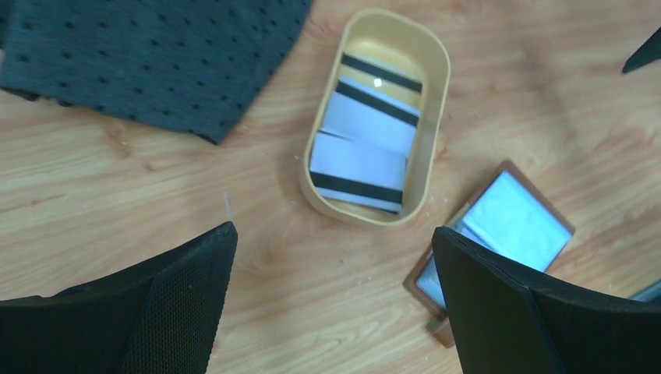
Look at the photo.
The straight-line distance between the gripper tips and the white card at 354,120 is eighteen centimetres.
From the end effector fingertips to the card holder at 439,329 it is eighteen centimetres.
